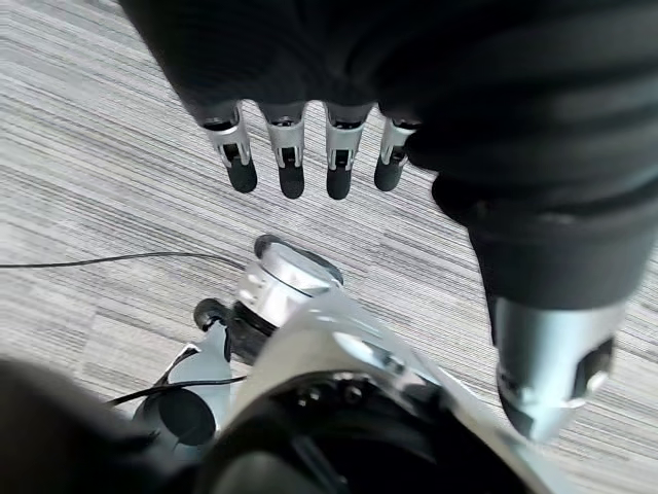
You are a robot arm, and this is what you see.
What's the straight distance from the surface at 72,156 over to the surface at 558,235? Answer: About 73.8 centimeters.
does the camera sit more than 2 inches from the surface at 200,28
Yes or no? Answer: Yes.
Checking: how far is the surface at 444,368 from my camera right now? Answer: About 69.2 centimeters.
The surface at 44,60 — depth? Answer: About 54.8 centimeters.
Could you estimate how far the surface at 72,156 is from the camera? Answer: About 56.5 centimeters.
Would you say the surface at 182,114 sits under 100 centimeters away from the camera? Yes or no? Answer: Yes.
